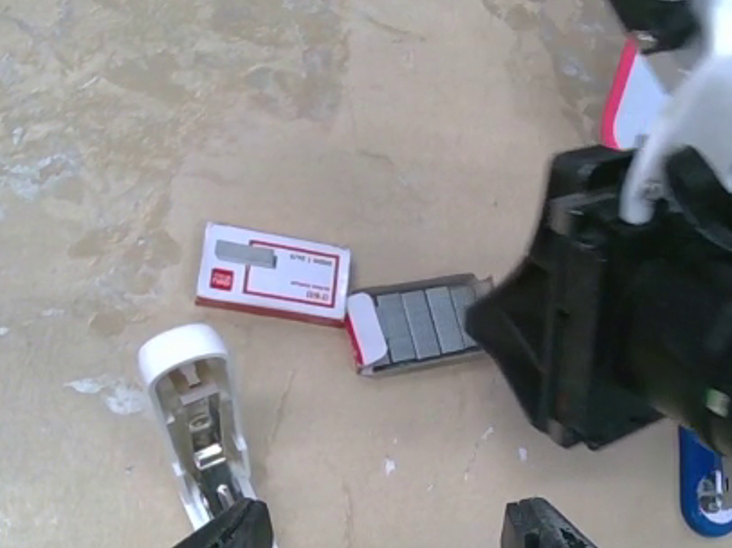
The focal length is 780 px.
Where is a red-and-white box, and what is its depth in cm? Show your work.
Position in the image: (269, 274)
Endpoints: (202, 262), (346, 286)
Apparent size = sqrt((346 - 202)**2 + (286 - 262)**2) = 146 px
True size ~ 6.6 cm
Distance from the camera = focal length * true size / apparent size = 780 * 6.6 / 146 = 35.3 cm
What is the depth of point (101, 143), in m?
0.363
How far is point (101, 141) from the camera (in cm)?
36.3
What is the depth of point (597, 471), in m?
0.411
